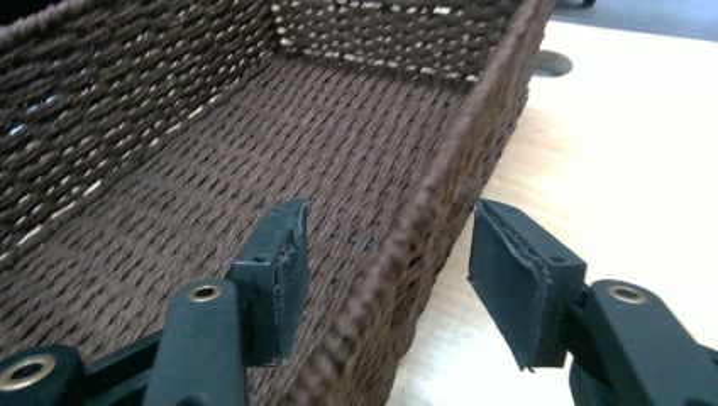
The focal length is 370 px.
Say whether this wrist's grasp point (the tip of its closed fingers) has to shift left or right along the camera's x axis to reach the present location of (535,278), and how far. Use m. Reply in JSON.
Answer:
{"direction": "right", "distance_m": 0.027}

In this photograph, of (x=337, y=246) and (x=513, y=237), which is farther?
(x=337, y=246)

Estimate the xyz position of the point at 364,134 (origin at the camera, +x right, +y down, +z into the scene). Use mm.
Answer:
(5, -54, 290)

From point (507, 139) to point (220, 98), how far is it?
9.79 inches

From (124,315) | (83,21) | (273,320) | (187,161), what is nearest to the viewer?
(273,320)

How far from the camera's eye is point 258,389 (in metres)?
0.18

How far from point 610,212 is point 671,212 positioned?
1.38 inches

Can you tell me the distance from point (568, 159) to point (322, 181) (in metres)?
0.18

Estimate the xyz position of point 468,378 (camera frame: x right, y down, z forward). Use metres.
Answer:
(0.054, 0.087, 0.180)

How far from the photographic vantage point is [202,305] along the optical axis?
0.06 m

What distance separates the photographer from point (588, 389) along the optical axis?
0.06m

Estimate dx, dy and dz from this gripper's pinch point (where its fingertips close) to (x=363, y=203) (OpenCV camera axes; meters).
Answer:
(-0.006, -0.006, 0.135)

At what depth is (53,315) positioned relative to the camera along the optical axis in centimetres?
22.1

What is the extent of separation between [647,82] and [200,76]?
1.254 feet

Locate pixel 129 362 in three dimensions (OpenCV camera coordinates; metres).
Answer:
(-0.038, 0.027, 0.061)

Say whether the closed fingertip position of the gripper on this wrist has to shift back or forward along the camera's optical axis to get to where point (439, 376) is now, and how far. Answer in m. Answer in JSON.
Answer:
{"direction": "forward", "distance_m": 0.070}

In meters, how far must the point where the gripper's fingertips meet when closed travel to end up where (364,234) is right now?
0.12

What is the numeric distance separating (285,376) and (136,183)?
0.20 metres

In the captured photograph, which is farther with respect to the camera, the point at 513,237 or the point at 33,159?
the point at 33,159

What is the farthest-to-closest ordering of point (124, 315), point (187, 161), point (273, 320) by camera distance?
point (187, 161) → point (124, 315) → point (273, 320)

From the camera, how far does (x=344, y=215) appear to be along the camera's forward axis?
24.2cm

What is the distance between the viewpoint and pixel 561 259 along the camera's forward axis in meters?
0.07

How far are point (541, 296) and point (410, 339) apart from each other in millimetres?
124

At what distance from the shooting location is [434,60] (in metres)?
0.32

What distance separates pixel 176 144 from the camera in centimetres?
30.8

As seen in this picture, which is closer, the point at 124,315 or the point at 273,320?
the point at 273,320

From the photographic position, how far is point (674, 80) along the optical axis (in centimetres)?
30.6
